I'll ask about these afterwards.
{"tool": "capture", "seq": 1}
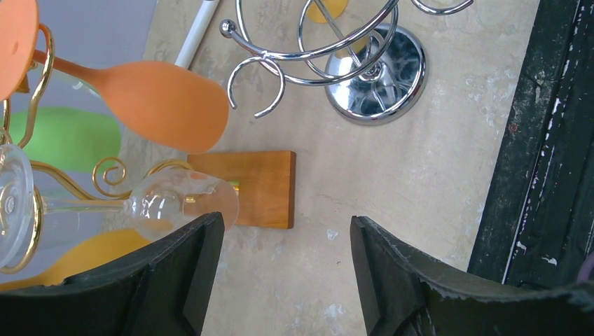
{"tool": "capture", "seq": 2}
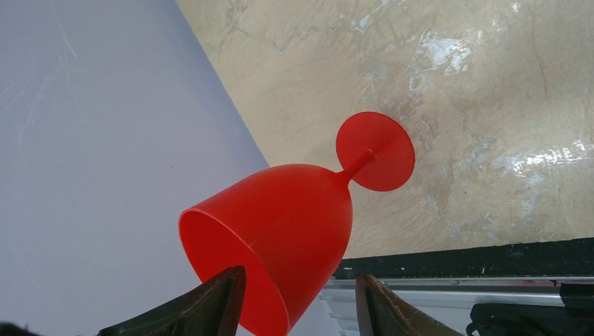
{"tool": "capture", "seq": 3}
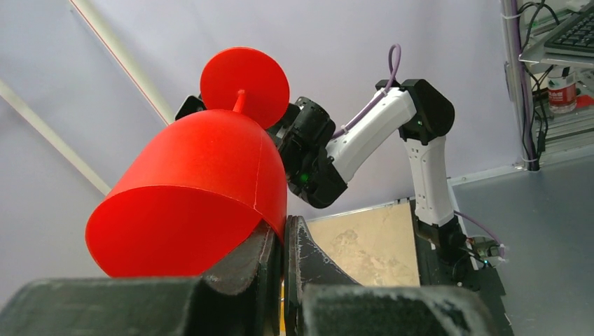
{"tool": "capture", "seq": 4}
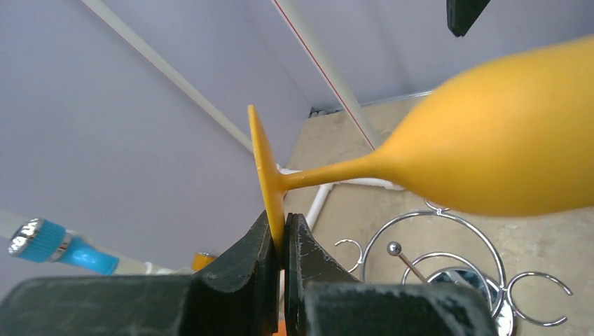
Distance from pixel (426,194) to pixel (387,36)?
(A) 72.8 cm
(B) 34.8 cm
A

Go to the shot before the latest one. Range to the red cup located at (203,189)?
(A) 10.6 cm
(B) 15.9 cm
A

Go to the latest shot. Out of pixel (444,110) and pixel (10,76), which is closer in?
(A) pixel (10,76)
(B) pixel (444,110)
B

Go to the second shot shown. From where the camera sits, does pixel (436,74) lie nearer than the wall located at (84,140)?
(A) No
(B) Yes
B

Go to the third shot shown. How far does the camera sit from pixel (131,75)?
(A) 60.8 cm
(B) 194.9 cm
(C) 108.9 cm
A

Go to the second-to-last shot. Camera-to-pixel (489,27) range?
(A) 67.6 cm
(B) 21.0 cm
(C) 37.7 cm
A

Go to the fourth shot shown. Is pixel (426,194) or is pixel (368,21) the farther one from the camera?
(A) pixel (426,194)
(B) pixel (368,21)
B

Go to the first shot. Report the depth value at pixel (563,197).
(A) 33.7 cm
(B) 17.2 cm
A

